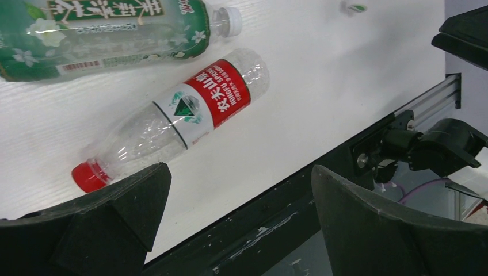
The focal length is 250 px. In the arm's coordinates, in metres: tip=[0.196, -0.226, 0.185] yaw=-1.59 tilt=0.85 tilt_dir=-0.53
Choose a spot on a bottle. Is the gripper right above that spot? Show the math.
Bottle: at (189, 110)
Spot straight below the gripper: (186, 139)
Offset right in the picture ≈ 0.002 m
Offset up in the picture ≈ 0.029 m
Picture right, in the arm's axes = (cos(yaw), sin(yaw)) = (cos(-1.59), sin(-1.59)) = (-0.019, -1.000)
Picture up, in the arm's axes = (-sin(yaw), cos(yaw)) = (1.000, -0.019)
Move = offset right × picture right + offset up × picture up = 0.002 × (-0.019, -1.000) + 0.029 × (1.000, -0.019) = (0.029, -0.003) m
Target = tip + move = (0.196, -0.226) + (0.029, -0.003) = (0.225, -0.229) m
Distance to move = √(0.029² + (-0.003)²) = 0.029 m
Lined up (within 0.02 m)? 0.029 ≥ 0.02, so no
